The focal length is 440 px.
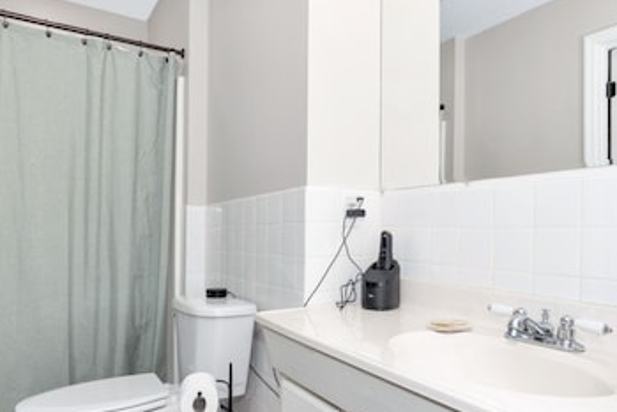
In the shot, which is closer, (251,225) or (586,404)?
(586,404)

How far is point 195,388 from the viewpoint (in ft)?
4.26

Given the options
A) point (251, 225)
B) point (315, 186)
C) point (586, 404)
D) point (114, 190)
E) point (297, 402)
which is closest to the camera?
point (586, 404)

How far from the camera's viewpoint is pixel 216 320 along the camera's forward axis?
4.80ft

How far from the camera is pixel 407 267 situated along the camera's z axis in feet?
4.53

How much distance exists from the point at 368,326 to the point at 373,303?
0.70 feet

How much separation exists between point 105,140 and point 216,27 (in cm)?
72

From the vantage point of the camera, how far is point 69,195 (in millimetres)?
1935

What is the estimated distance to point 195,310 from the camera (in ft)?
4.83

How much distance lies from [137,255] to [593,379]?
1.85 m

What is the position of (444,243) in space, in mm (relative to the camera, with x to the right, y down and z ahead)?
(399, 115, 1265)

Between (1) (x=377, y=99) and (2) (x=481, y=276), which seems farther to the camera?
(1) (x=377, y=99)

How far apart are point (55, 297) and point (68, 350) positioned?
237 millimetres

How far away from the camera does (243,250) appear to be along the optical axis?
176cm

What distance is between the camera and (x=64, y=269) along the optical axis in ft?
6.19

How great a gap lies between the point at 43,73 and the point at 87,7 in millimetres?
952

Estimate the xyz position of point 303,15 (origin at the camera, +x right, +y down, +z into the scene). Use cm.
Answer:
(-1, -59, 144)

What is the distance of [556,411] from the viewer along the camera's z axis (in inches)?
21.9

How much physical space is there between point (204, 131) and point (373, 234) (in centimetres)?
110

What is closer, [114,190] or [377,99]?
[377,99]

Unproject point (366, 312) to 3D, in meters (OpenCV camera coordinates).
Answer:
(0.18, 0.33, 1.30)

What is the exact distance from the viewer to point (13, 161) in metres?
1.85

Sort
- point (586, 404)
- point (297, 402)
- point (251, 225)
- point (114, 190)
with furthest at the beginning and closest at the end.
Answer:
point (114, 190) > point (251, 225) > point (297, 402) > point (586, 404)
